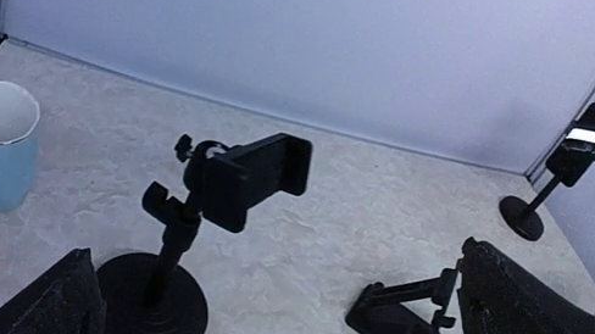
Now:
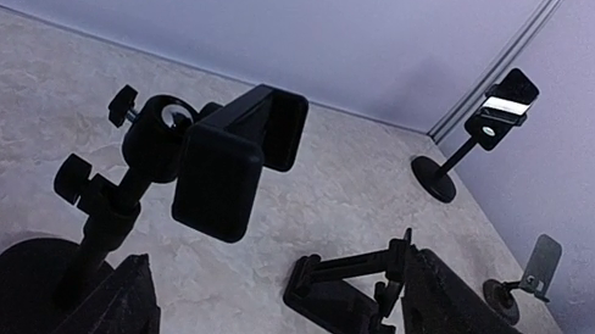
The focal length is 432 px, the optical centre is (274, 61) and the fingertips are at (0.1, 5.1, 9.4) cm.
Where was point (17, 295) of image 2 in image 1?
[113, 292]
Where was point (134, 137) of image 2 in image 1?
[190, 169]
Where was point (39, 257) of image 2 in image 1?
[133, 266]
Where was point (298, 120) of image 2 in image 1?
[304, 157]
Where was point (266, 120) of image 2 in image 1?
[281, 157]
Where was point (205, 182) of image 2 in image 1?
[217, 194]
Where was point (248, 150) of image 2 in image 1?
[239, 172]
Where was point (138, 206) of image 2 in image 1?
[198, 218]
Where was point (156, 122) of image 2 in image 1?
[203, 159]
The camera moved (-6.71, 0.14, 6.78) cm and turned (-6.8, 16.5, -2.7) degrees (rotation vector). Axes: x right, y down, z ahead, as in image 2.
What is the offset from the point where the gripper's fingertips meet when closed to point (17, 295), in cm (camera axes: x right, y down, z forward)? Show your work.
In image 1: (113, 292)
Lens distortion: too large to triangulate
Estimated depth: about 22.1 cm
Right of the camera: about -17.0 cm
Down from the camera: about 15.5 cm
Offset = (right, down, depth) - fingertips = (-17.0, 15.5, 22.1) - (0.1, 5.1, 9.4) = (-17.1, 10.4, 12.7) cm
Between the fingers? no
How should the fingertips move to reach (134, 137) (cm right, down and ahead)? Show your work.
In image 1: (190, 169)
Lens distortion: small
Without the rotation = (190, 169) rotated by (6.8, -16.5, 2.7) degrees = (48, 117)
Parallax in x = 48 - 134 = -86 px
Pixels from centre = 48 - 274 = -226 px
Depth = (focal length * move right - pixels from centre * move ahead) / parallax = (432 * (-6.71) - (-226) * 6.78) / (-86) = (-2898.72 - (-1532.28)) / (-86) = -1366.44 / (-86) = 15.9 cm
Right of the camera: about -5.4 cm
Down from the camera: about 2.9 cm
Offset = (right, down, depth) - fingertips = (-5.4, 2.9, 15.9) - (0.1, 5.1, 9.4) = (-5.5, -2.2, 6.5) cm
Between the fingers? no
